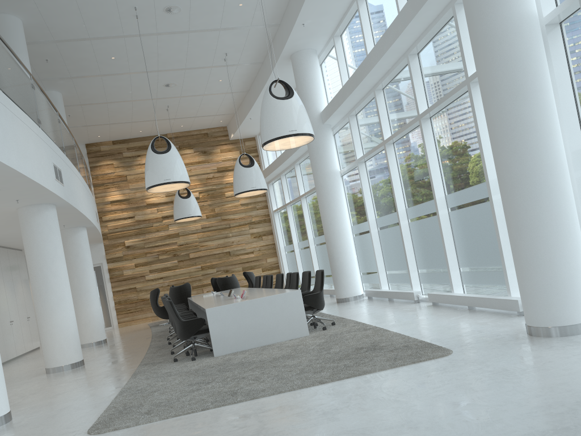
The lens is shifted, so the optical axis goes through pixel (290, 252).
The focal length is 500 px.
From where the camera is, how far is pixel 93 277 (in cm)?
1319

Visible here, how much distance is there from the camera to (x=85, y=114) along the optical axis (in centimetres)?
1518

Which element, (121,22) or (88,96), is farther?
(88,96)

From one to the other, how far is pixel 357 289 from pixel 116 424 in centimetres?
807

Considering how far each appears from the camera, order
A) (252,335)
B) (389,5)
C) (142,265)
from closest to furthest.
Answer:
(252,335), (389,5), (142,265)

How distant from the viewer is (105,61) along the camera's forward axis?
39.4 feet

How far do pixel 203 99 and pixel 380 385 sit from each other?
1337 cm

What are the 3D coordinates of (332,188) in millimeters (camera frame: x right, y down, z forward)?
(1012, -1548, 12047)

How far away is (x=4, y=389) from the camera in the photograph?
5772mm

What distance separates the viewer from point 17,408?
6457mm

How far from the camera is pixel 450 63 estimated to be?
7.46m

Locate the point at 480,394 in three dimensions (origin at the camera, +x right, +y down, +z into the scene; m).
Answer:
(1.38, 1.03, 3.66)

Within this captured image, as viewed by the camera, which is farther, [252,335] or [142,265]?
[142,265]

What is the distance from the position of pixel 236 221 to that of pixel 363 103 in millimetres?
9274

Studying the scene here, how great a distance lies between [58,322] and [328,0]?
806 cm

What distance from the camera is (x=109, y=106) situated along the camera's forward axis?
48.8 ft

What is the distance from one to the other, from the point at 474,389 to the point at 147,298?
1585cm

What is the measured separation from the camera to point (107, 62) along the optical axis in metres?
12.0

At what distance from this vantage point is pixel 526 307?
16.9 feet

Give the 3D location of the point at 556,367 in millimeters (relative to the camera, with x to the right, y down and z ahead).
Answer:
(2086, 900, 3948)

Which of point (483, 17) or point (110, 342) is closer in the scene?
point (483, 17)

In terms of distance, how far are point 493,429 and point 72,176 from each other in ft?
33.0

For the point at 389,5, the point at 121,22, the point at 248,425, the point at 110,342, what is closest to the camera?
the point at 248,425
